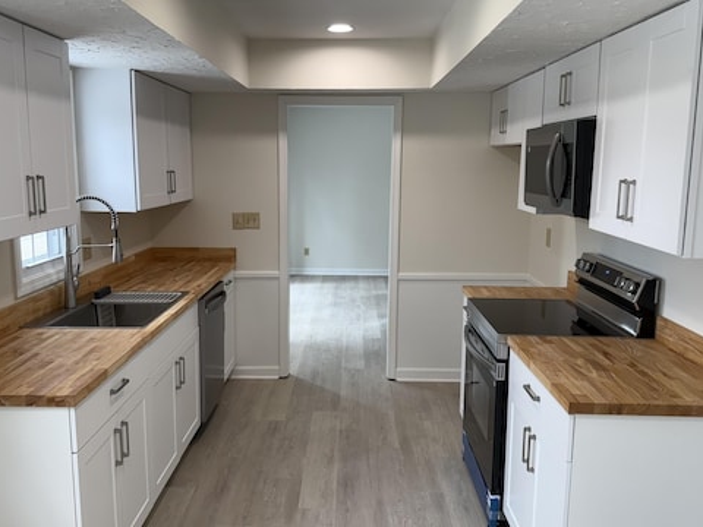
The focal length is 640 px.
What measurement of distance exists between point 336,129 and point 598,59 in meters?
6.14

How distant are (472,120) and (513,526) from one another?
277 cm

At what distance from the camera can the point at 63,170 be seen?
2456 millimetres

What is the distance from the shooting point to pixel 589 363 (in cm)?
227

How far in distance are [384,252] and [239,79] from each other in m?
5.15

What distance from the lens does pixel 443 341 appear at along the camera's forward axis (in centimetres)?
468

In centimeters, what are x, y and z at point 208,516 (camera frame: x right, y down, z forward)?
(-65, 115, 288)

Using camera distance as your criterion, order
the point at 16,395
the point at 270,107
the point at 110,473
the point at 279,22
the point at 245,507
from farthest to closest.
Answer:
the point at 270,107, the point at 279,22, the point at 245,507, the point at 110,473, the point at 16,395

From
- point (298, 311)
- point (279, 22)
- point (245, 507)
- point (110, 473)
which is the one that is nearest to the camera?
point (110, 473)

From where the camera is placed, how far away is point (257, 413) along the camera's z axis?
4.06 metres

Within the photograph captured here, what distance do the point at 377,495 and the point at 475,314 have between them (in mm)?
1005

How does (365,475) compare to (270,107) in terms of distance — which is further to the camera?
(270,107)

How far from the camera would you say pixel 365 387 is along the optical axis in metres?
4.58

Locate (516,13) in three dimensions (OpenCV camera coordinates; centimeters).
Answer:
(52, -79, 202)

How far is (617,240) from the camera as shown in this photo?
2.99 metres

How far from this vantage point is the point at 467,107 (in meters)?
4.41

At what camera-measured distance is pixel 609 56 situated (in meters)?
2.35

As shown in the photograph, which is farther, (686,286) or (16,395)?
(686,286)

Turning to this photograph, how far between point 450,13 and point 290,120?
523 cm

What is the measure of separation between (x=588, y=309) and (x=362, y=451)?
1444 millimetres

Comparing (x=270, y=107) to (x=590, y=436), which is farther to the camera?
(x=270, y=107)

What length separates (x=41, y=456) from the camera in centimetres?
194

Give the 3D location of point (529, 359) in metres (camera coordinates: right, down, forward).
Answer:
(0.65, 0.35, 2.34)
